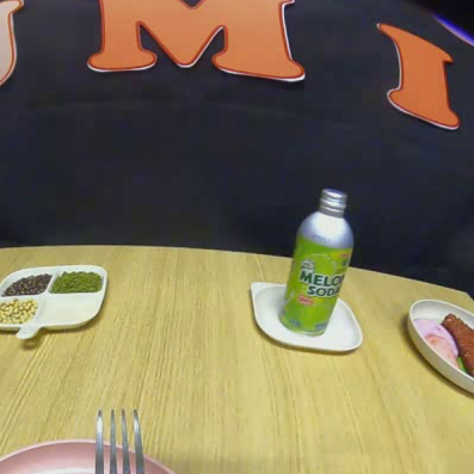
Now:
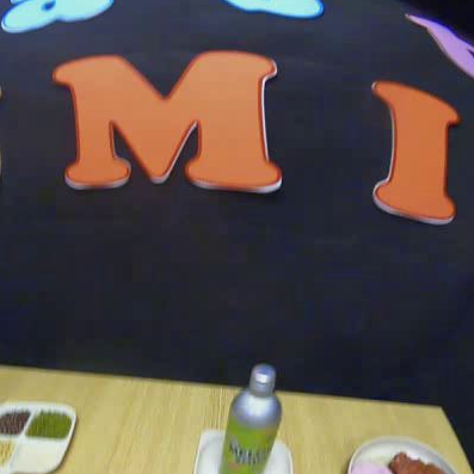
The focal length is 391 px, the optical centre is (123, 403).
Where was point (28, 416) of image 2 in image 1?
[48, 278]
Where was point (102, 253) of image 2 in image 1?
[122, 130]
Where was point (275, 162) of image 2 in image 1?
[298, 62]
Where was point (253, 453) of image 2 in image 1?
[329, 280]
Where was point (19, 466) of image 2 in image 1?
[47, 321]
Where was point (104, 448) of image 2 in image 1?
[144, 300]
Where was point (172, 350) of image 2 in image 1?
[195, 229]
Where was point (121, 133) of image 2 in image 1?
[148, 30]
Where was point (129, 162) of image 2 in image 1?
[155, 52]
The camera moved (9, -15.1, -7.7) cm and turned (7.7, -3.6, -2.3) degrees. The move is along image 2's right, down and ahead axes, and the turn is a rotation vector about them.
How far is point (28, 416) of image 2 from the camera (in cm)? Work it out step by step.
Match in image 1: (48, 278)
Lens distortion: too large to triangulate
Depth by eye ≈ 61.8 cm
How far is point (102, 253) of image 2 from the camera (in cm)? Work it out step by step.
Match in image 1: (122, 130)
Lens distortion: too large to triangulate
Depth by eye ≈ 65.1 cm
